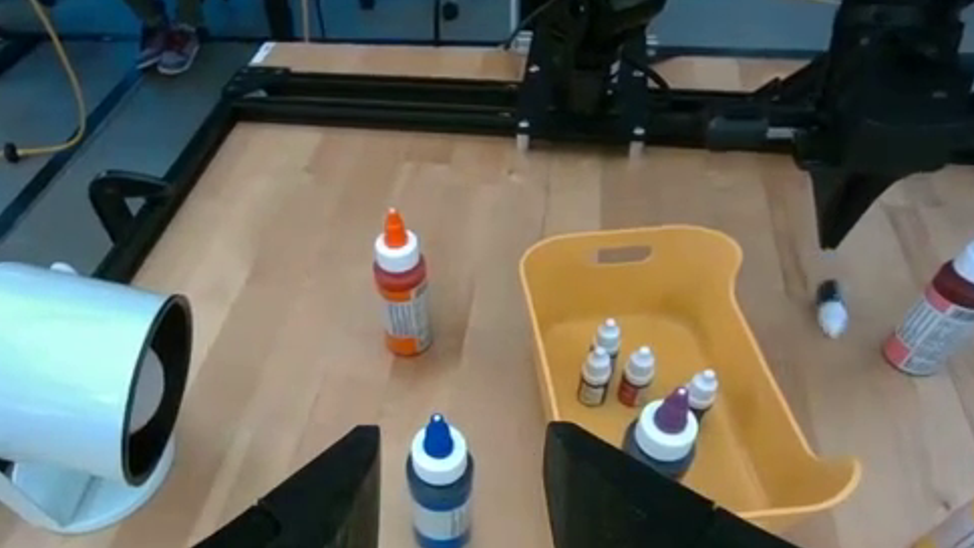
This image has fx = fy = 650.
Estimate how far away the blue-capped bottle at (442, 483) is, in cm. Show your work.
Actual size: about 3.1 cm
Opposite edges: (409, 483), (471, 483)
Apparent size = 471 - 409 = 62 px
Distance = focal length * actual size / apparent size = 650 * 3.1 / 62 = 32.5 cm
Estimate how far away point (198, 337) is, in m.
0.505
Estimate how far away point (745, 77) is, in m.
0.695
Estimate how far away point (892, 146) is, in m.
0.336
